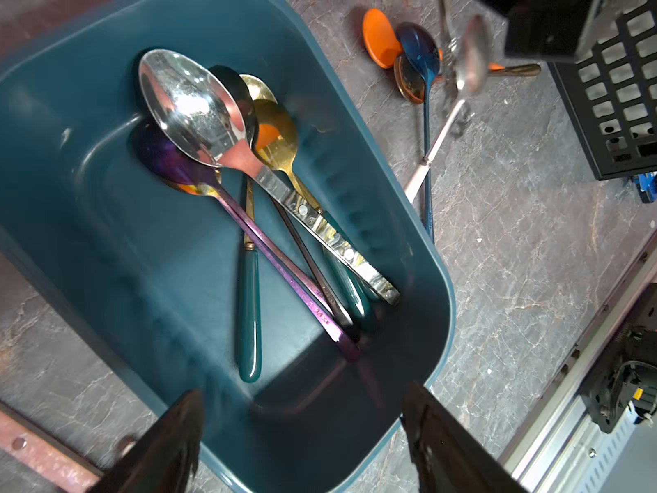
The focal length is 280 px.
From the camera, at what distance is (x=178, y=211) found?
17.3 centimetres

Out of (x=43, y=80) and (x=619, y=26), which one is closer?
(x=43, y=80)

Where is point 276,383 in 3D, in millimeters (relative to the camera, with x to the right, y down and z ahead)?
(-39, 93, 199)

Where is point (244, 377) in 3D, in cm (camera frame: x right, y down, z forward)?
(-5.9, 8.4, 18.6)

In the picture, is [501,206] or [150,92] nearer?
[150,92]

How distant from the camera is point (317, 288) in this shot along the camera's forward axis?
8.15 inches

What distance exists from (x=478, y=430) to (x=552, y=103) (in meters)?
0.34

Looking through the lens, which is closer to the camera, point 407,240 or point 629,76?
point 407,240

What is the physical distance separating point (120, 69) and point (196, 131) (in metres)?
0.04

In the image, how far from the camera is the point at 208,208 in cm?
18.0

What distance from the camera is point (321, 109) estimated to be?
0.543 ft

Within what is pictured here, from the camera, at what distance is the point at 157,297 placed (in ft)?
0.55

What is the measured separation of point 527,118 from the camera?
31.8 centimetres

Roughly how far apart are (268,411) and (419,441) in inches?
5.44

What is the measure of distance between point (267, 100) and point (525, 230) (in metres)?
0.29

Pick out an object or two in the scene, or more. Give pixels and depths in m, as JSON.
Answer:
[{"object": "smaller group", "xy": [419, 47], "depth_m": 0.241}]

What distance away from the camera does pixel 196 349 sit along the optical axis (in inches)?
6.92

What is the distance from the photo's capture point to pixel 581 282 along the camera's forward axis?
35.9 centimetres
